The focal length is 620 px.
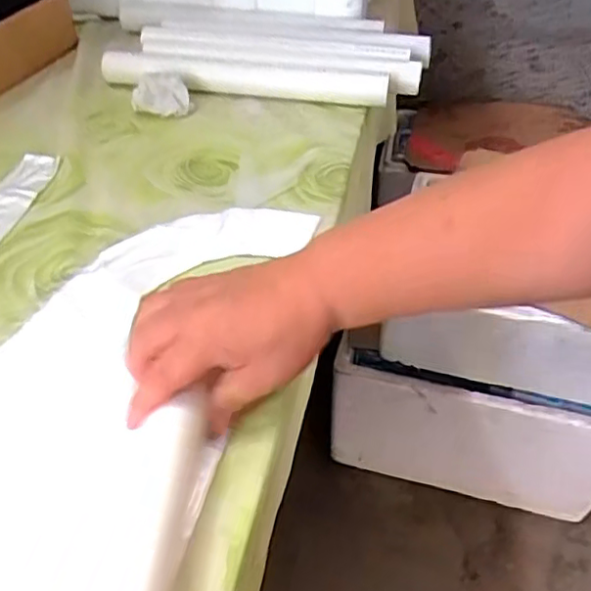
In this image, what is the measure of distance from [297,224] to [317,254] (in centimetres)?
18.3

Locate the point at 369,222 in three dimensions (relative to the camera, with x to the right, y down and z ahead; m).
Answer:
(0.048, -0.047, 0.399)

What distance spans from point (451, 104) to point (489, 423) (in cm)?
69.3

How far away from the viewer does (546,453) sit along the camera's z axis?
37.30 inches

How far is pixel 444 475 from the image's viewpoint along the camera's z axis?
1055 mm

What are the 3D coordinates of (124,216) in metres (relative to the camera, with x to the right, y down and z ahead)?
(-0.164, -0.076, 0.591)

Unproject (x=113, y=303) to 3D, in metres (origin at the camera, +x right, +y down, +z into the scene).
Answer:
(-0.146, 0.007, 0.492)

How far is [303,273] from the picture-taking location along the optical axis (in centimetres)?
38.7

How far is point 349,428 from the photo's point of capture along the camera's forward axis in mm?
1025

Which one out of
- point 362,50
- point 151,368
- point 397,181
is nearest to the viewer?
point 151,368

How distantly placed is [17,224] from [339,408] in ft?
1.954

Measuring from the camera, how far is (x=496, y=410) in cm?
90.2

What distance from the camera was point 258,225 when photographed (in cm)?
56.9

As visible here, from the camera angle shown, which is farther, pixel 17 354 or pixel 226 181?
pixel 226 181

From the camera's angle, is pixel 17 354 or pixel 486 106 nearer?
pixel 17 354

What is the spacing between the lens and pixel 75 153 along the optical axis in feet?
2.083

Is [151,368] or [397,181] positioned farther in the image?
[397,181]

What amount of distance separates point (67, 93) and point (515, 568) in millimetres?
948

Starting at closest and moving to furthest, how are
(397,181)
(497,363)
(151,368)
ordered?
(151,368)
(497,363)
(397,181)

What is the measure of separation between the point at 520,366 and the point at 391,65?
0.445 meters

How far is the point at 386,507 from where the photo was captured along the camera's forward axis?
1044 mm

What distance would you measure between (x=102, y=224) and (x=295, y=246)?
0.180 m

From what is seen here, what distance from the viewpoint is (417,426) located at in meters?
0.973
